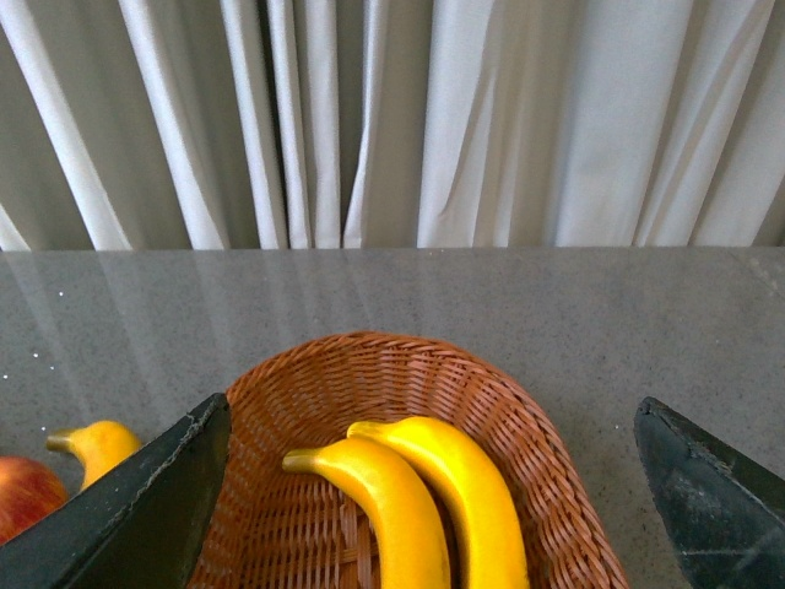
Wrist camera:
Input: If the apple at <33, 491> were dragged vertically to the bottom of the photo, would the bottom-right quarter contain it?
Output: no
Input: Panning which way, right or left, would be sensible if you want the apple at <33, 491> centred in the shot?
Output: left
